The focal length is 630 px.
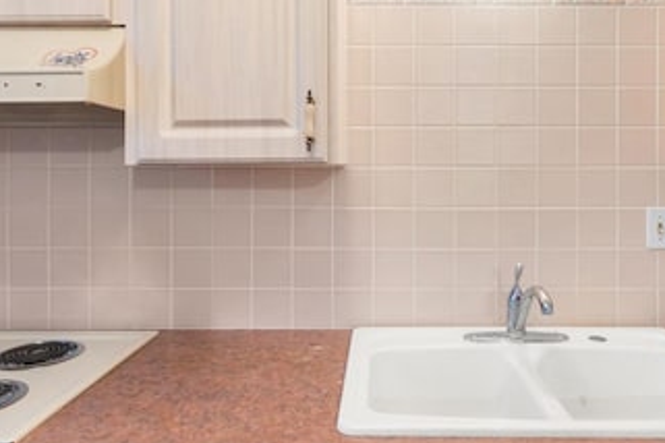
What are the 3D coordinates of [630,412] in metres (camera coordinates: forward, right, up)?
(1.38, 0.67, -0.43)

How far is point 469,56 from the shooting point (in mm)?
1559

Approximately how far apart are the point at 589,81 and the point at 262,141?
0.85m

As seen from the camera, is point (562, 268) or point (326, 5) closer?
point (326, 5)

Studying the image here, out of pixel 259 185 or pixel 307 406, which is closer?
pixel 307 406

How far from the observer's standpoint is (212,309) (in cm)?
169

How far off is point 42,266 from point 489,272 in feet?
3.76

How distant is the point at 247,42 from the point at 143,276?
0.71 meters

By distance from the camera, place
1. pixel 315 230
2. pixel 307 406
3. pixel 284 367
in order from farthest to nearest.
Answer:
pixel 315 230 → pixel 284 367 → pixel 307 406

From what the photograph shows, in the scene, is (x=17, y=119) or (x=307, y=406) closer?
(x=307, y=406)

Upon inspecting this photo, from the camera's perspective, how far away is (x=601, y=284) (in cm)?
157

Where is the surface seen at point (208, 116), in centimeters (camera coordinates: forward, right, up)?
(133, -25, 22)

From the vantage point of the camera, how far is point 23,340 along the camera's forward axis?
166 cm

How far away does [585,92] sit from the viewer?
153 centimetres

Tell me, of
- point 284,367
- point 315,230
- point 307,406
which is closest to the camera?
point 307,406

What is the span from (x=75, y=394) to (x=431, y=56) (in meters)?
1.08

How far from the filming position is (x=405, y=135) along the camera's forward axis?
1.60 m

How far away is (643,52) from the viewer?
1508mm

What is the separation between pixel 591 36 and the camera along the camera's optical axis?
59.7 inches

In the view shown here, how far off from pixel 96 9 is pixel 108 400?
0.78m

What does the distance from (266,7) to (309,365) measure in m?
0.76

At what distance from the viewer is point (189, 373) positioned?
1357 mm

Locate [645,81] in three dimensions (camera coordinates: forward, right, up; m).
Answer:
(1.52, 0.81, 0.36)
